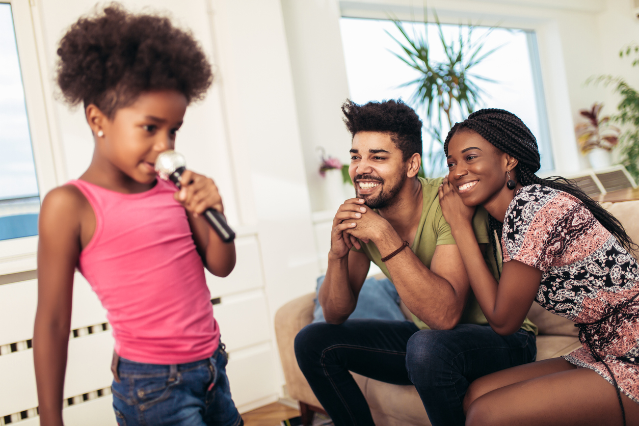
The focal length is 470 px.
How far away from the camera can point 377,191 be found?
1.57 m

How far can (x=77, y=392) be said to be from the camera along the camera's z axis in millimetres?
2174

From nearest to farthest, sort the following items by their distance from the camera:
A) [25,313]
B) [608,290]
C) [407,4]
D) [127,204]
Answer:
[127,204] → [608,290] → [25,313] → [407,4]

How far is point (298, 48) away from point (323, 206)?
110 centimetres

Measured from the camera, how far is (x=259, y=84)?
2717 mm

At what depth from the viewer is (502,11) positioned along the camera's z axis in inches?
177

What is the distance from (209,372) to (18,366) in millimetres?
1694

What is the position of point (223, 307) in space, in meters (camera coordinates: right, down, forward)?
(-0.51, 0.50, 2.49)

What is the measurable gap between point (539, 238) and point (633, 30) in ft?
16.7

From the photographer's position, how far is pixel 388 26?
154 inches

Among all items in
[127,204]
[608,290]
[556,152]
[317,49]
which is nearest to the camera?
[127,204]

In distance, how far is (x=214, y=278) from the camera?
8.05 feet

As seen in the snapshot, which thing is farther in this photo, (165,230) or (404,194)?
(404,194)

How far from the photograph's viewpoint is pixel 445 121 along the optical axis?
12.8 feet

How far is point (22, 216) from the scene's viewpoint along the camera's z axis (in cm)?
240

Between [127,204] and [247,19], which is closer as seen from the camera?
[127,204]

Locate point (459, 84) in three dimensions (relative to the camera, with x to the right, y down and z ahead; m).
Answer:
(1.03, -0.95, 3.47)

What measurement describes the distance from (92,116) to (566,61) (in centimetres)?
531

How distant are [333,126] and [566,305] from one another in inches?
91.6

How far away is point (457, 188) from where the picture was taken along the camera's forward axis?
4.59 ft

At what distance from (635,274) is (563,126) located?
4.39m

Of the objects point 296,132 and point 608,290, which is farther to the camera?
point 296,132

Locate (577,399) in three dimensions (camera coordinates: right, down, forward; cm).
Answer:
(60, 43, 109)
